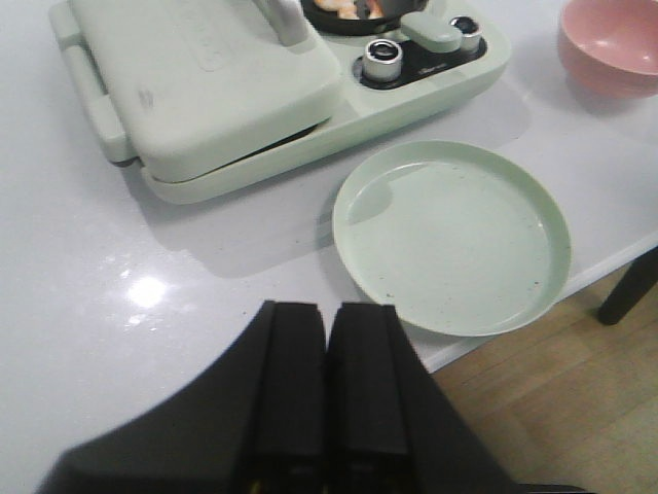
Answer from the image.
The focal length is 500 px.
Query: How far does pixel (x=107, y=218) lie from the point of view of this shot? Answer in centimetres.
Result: 42.2 centimetres
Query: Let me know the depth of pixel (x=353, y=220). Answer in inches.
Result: 16.4 inches
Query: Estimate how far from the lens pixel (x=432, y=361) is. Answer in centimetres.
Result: 35.8 centimetres
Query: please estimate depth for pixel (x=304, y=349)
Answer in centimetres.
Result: 9.5 centimetres
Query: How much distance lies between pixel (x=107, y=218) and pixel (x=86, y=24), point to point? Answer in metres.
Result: 0.158 metres
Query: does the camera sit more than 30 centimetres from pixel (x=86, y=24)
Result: Yes
